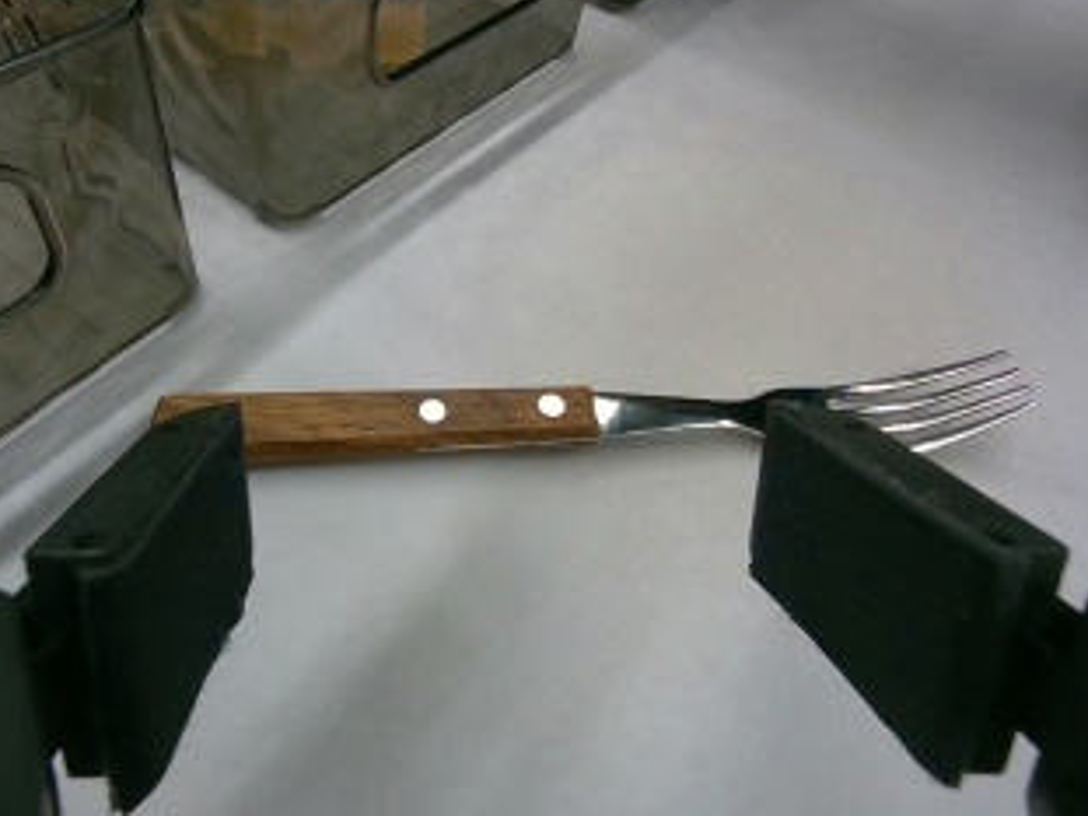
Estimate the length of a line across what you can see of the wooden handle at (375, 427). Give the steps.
Physical size ≈ 1.4 cm
Endpoints: (375, 394), (376, 457)
Size in pixels = √((376 − 375)² + (457 − 394)²) = 63 px
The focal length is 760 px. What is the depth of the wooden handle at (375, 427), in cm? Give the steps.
Depth = focal length × physical size ÷ size in pixels = 760 × 1.4 ÷ 63 = 16.9 cm
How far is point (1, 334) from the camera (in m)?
0.15
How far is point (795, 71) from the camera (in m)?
0.29
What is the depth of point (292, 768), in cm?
13.5
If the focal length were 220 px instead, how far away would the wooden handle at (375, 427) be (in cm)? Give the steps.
Depth = focal length × physical size ÷ size in pixels = 220 × 1.4 ÷ 63 = 4.9 cm
